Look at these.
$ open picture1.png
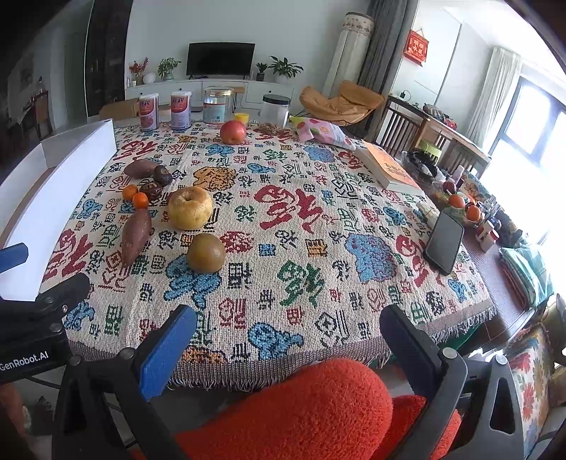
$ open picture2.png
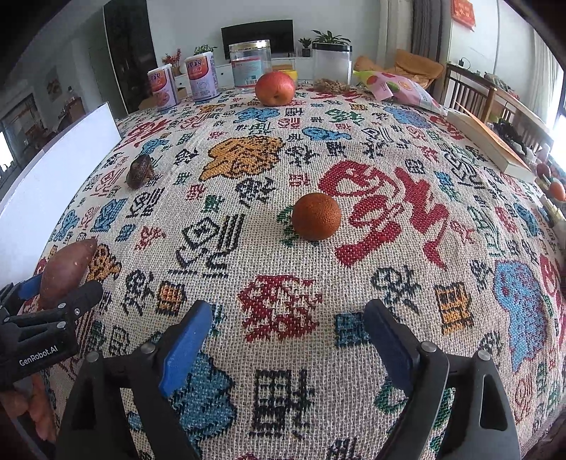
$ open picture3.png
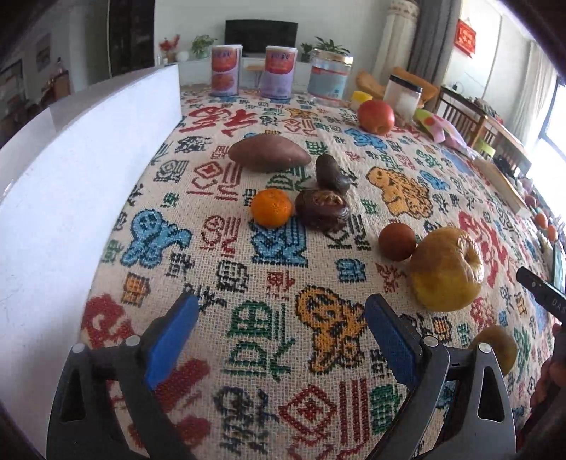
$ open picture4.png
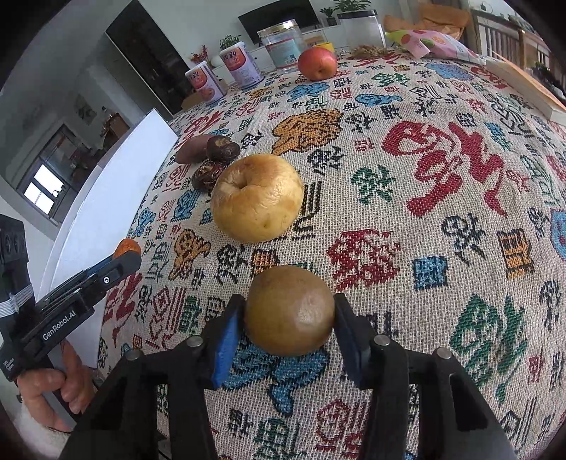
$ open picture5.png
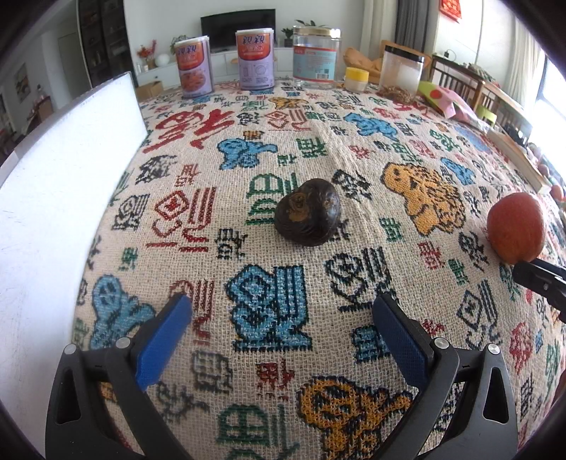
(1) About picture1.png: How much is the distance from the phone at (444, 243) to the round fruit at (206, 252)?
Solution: approx. 17.5 inches
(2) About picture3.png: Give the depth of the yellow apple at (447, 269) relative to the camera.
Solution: approx. 4.2 inches
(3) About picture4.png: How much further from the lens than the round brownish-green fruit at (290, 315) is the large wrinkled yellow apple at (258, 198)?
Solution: approx. 1.4 inches
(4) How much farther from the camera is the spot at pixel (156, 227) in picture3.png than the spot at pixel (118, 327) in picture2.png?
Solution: 1.9 inches
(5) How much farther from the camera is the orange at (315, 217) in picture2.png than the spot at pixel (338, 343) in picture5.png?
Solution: 1.3 inches
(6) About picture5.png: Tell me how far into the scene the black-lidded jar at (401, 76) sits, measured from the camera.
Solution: approx. 11.7 inches
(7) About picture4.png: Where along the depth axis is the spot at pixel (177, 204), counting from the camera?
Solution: approx. 10.1 inches
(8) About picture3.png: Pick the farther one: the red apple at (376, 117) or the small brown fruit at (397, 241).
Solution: the red apple
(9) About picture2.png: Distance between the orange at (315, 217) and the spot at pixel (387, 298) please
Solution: approx. 2.6 inches
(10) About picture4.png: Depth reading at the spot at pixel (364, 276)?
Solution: approx. 5.0 inches
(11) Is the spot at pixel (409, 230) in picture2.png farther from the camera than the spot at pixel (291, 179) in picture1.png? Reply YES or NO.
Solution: NO
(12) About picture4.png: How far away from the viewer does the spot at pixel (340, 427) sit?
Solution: approx. 3.4 inches
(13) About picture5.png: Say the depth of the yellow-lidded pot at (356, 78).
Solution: approx. 12.5 inches
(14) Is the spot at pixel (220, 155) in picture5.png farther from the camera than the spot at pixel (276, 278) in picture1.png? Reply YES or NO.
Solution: NO
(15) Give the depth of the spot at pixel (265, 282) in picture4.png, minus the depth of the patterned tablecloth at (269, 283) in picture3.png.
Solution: -1.4 inches
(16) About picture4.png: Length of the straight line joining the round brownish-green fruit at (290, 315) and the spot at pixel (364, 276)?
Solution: approx. 2.2 inches
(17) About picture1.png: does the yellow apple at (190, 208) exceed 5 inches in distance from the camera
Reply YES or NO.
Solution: YES
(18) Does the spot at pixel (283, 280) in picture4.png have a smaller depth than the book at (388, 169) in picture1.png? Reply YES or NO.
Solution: YES
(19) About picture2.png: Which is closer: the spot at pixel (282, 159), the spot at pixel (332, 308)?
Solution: the spot at pixel (332, 308)
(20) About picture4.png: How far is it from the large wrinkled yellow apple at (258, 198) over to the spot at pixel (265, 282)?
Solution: approx. 2.1 inches
